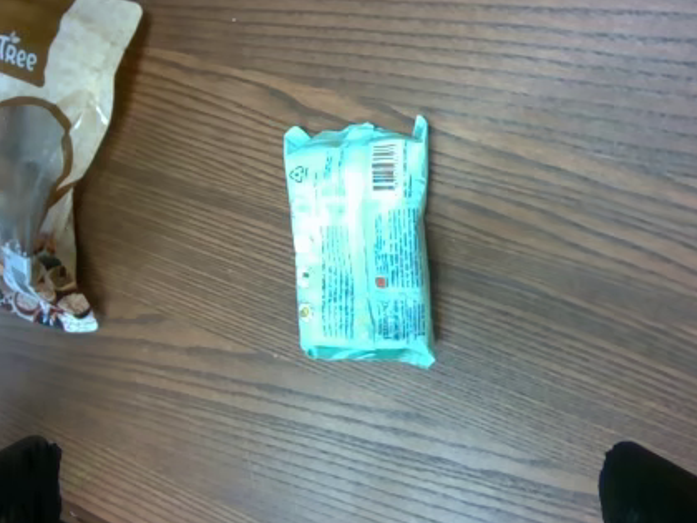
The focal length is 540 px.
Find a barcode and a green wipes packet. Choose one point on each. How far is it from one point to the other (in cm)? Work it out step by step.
Barcode: at (384, 153), depth: about 26.8 cm
Green wipes packet: at (357, 173), depth: about 27.3 cm
Offset in the image plane: about 1.6 cm
Depth offset = 27.3 - 26.8 = 0.5 cm
Straight-line distance = sqrt(offset in the image plane^2 + depth offset^2) = sqrt(1.6^2 + 0.5^2) = 1.7 cm
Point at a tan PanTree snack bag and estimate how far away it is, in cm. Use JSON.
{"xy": [29, 39], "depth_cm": 31.0}
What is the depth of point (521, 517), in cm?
30.5
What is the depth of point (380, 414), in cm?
32.2
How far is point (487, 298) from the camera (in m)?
0.288
